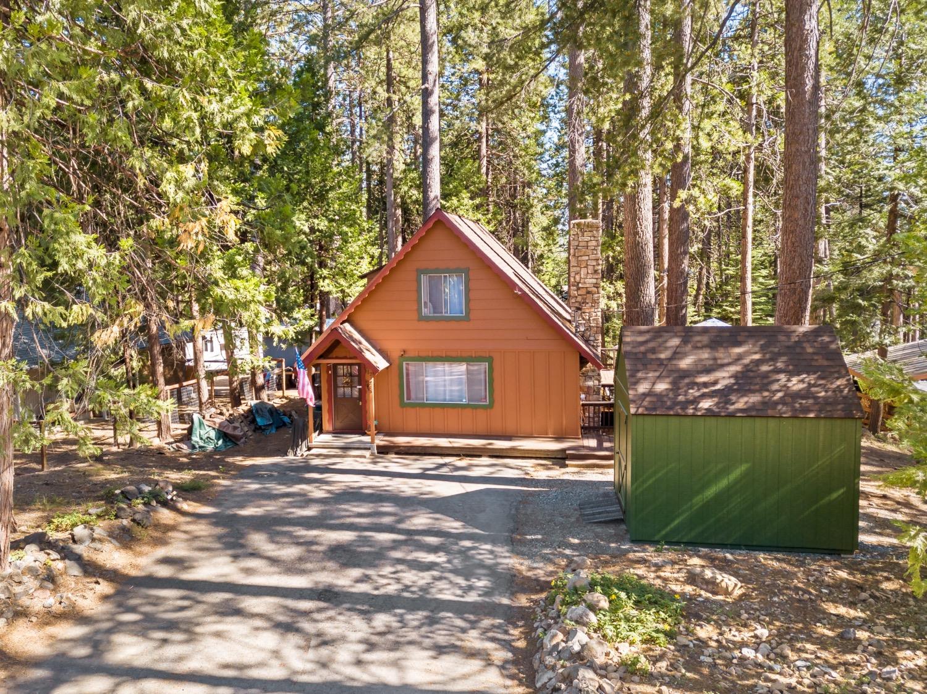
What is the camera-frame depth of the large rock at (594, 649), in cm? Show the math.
Edge pixels: (582, 646), (605, 656)
Real size across the line of sight ≈ 26.9 cm
Apparent size = √((605 - 582)² + (656 - 646)²) = 25 px
Focal length ≈ 630 px
Distance = focal length × real size / apparent size = 630 × 26.9 / 25 = 677.9 cm
